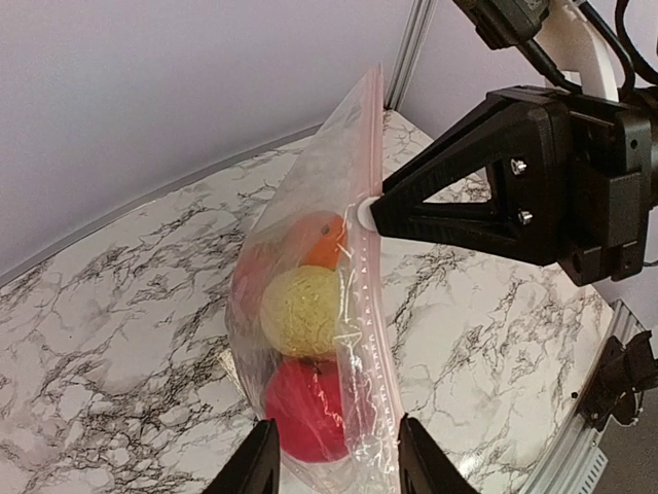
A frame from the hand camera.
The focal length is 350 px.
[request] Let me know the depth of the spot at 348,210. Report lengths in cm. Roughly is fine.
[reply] Approximately 15 cm.
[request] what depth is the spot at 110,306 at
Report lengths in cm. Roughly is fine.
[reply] I'd say 42 cm.
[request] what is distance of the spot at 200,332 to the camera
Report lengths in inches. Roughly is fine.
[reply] 17 in, roughly.
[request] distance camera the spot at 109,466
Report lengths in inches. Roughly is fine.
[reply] About 12 in from the camera.
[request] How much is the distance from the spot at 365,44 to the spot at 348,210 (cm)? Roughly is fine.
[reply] Somewhere around 65 cm.
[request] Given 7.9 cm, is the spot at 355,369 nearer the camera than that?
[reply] No
